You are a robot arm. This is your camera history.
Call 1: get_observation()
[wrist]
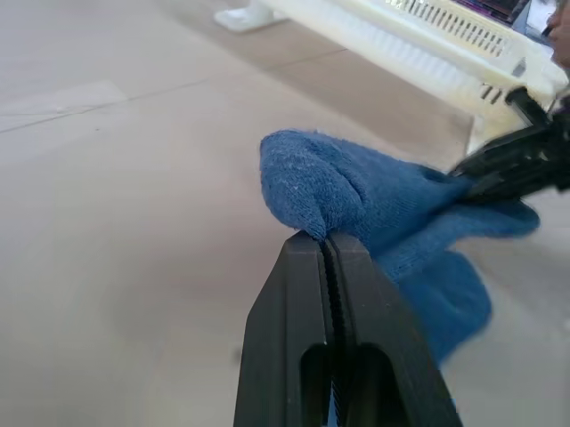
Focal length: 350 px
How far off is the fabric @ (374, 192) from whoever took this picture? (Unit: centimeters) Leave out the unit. 12.2
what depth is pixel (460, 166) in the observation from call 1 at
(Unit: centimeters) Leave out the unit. 22.1
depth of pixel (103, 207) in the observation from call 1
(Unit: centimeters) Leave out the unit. 21.6
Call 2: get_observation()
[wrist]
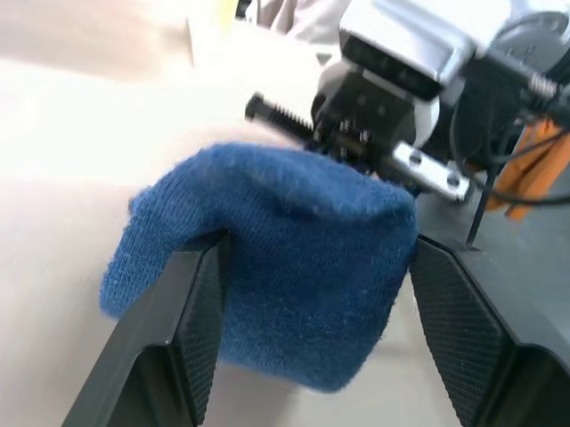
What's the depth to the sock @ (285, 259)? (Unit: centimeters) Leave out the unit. 9.9
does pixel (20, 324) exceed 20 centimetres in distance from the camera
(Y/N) N
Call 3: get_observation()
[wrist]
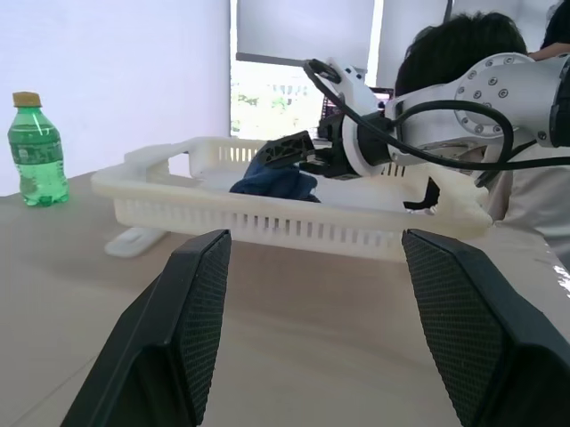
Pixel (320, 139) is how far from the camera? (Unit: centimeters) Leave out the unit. 31.8
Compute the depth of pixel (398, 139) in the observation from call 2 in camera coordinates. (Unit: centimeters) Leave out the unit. 16.6
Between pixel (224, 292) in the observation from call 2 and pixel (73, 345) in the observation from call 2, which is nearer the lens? pixel (224, 292) in the observation from call 2
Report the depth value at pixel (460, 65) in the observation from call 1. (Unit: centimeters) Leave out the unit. 31.2
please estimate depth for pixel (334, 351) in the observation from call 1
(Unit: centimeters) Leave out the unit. 6.3
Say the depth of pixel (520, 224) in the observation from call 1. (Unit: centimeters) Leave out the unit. 20.9
